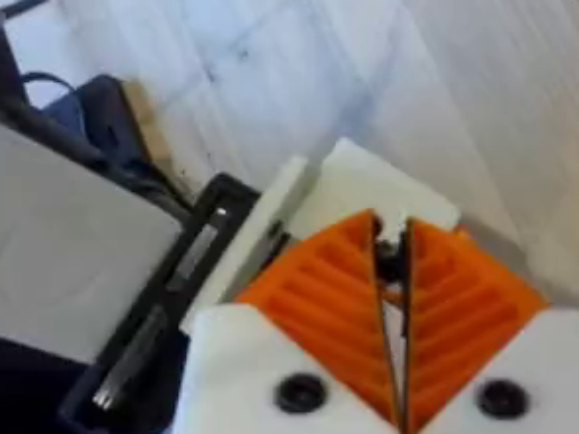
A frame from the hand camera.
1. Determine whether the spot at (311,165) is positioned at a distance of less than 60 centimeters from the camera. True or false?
True
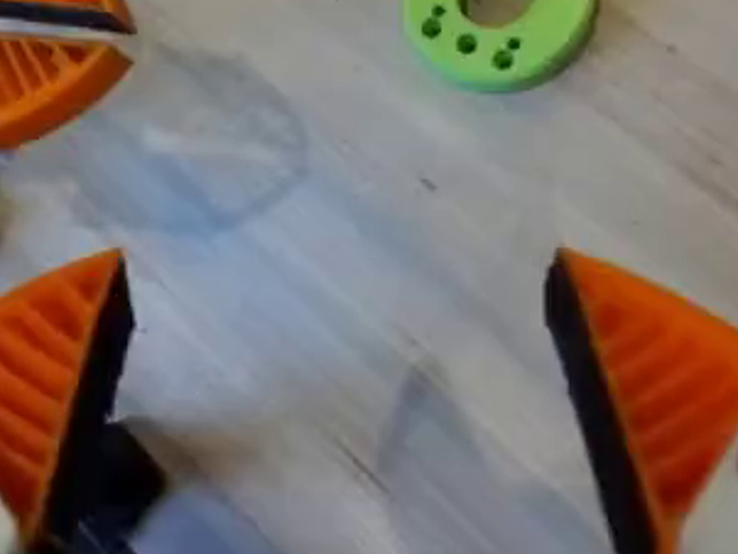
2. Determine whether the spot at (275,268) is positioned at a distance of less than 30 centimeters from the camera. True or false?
False
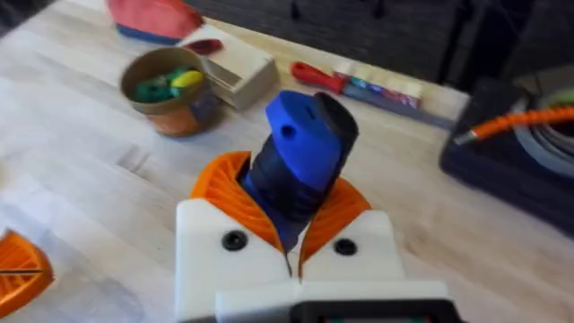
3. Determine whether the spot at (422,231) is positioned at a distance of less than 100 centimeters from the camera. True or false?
True
